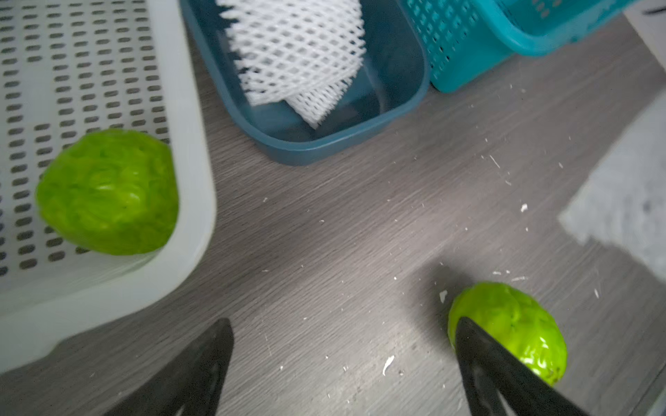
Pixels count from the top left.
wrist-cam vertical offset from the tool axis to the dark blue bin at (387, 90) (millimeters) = 75 up
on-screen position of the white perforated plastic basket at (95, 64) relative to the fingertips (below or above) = above
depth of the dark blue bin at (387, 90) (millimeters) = 235
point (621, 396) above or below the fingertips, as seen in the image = below
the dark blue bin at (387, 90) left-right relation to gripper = right
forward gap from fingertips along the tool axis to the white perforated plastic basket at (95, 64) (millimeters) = 161
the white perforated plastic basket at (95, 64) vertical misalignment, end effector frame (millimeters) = 96 up
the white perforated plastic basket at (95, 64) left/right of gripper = left
